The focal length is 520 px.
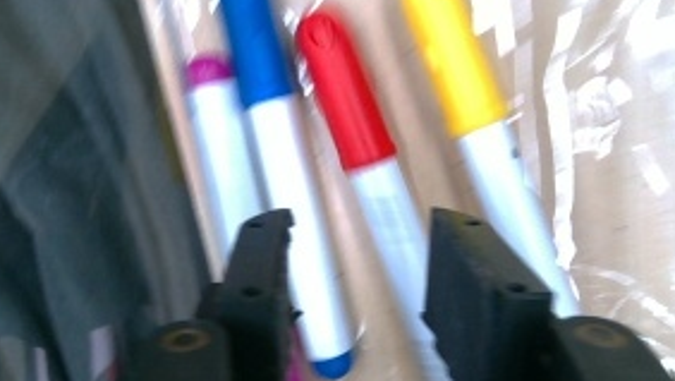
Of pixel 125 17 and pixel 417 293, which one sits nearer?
pixel 417 293

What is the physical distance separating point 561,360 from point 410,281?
0.087 m

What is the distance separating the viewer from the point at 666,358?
0.161 metres

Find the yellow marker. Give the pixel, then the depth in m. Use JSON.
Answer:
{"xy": [479, 109], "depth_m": 0.142}

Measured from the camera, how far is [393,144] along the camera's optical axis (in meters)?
0.152

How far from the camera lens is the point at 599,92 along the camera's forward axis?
15.1 centimetres

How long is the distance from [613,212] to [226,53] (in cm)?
12.6

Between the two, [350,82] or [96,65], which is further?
[96,65]

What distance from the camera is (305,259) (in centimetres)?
15.6

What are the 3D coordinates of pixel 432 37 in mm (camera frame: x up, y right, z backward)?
(41, 25, -143)

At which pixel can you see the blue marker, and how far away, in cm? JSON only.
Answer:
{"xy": [274, 144], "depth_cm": 15.1}

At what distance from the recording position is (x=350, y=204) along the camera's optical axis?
16.5cm

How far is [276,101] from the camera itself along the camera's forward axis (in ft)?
0.488

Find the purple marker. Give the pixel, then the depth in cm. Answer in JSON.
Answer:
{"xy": [219, 156], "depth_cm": 15.4}

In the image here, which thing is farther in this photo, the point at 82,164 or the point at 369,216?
the point at 82,164

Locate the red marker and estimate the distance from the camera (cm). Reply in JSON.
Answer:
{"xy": [372, 161], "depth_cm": 14.9}

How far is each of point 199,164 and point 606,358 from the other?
0.133 meters

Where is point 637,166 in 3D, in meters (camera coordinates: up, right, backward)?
(0.007, 0.086, -0.153)

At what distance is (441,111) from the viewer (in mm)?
157

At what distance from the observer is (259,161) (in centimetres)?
15.4

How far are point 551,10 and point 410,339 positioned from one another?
0.348ft
